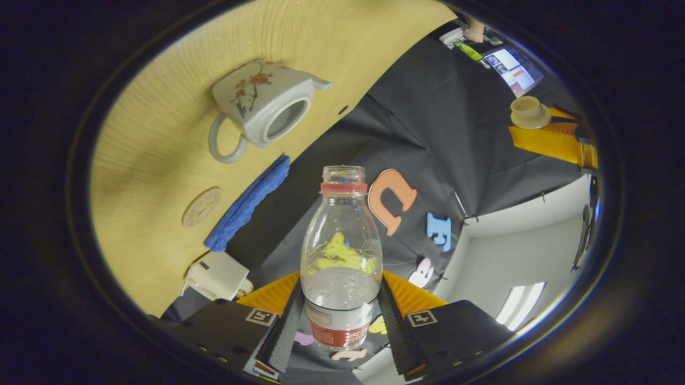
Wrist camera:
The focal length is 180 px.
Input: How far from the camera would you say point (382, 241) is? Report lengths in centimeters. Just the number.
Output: 89
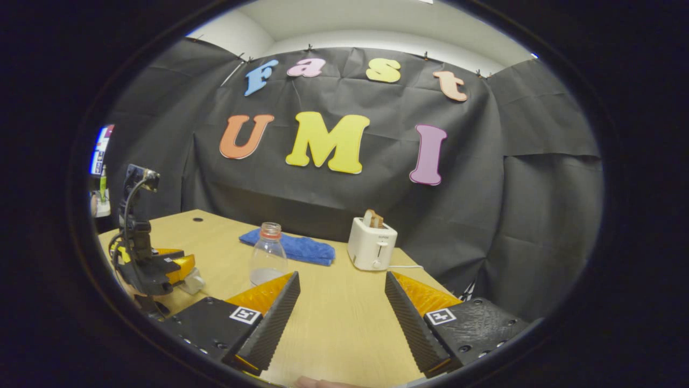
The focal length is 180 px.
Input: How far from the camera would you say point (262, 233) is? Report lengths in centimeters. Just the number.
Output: 23
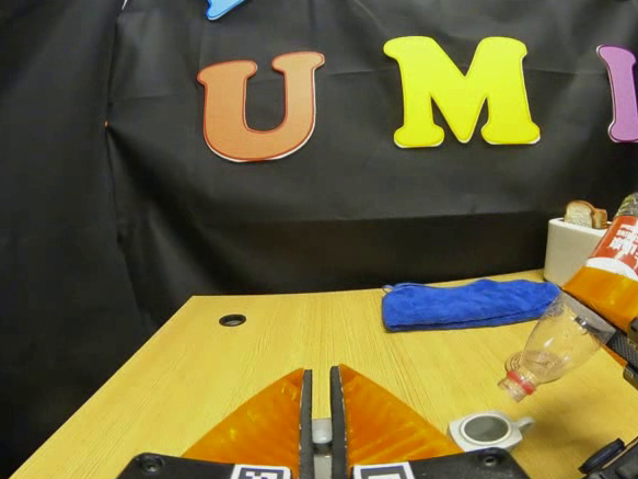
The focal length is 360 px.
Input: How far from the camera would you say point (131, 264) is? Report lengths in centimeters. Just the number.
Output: 80
